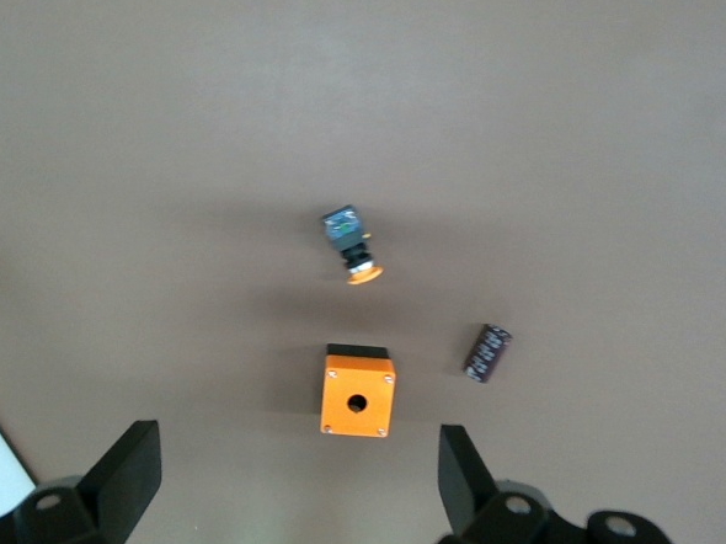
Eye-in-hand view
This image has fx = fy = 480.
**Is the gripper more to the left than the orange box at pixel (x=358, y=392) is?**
yes

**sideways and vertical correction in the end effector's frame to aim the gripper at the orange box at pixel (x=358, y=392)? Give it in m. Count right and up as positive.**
[0.038, -0.114]

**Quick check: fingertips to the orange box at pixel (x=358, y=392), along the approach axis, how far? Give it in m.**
0.325

